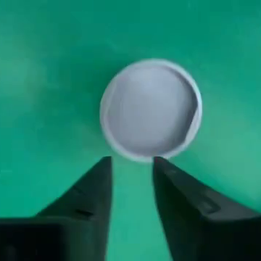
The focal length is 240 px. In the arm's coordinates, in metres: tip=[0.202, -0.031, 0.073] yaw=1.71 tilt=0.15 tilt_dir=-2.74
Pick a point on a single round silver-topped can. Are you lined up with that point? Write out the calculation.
Single round silver-topped can: at (152, 120)
Going straight down, the gripper lands at: (133, 138)
Offset right in the image ≈ 0.012 m
Offset up in the image ≈ 0.013 m
Image right, in the arm's axes = (cos(yaw), sin(yaw)) = (cos(1.71), sin(1.71)) = (-0.139, 0.990)
Image up, in the arm's axes = (-sin(yaw), cos(yaw)) = (-0.990, -0.139)
Move = offset right × image right + offset up × image up = 0.012 × (-0.139, 0.990) + 0.013 × (-0.990, -0.139) = (-0.015, 0.010) m
Goal = tip + move = (0.202, -0.031) + (-0.015, 0.010) = (0.187, -0.021) m
Distance to move = √((-0.015)² + 0.010²) = 0.018 m
Lined up (within 0.02 m)? 0.018 < 0.02, so yes
